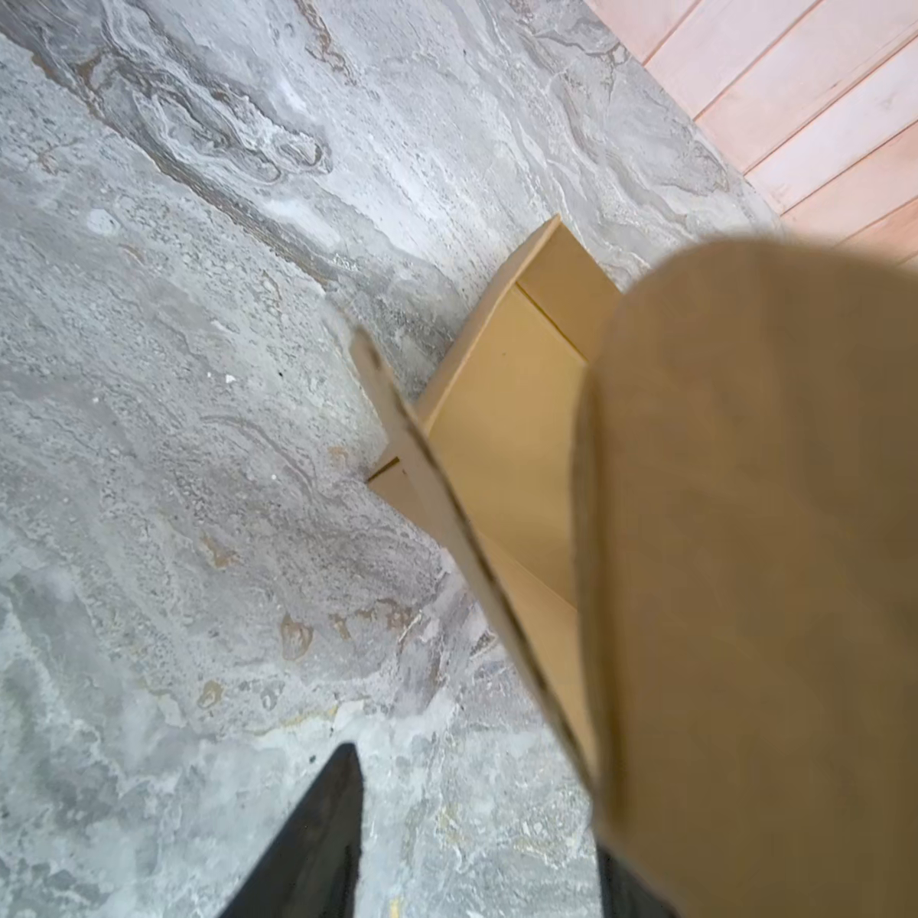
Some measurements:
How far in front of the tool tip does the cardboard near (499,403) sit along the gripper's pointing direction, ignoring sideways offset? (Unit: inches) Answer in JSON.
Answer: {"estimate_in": 8.0}
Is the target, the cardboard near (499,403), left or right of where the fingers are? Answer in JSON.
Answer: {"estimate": "right"}
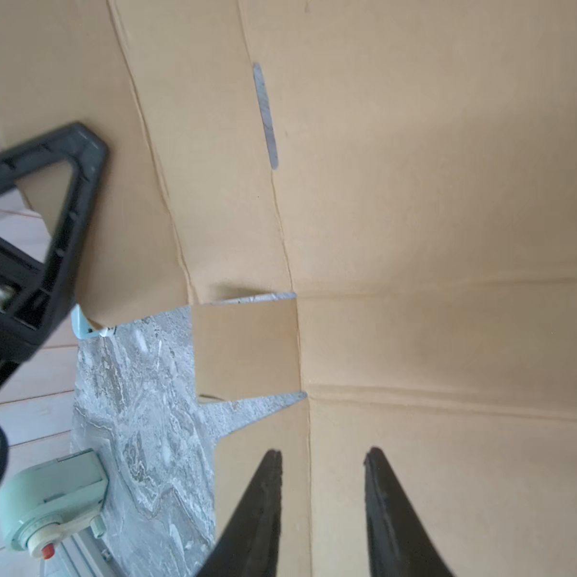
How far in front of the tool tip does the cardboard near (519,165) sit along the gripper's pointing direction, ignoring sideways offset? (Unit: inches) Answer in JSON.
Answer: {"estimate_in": 2.3}
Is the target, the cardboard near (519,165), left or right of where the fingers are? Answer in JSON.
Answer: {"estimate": "right"}
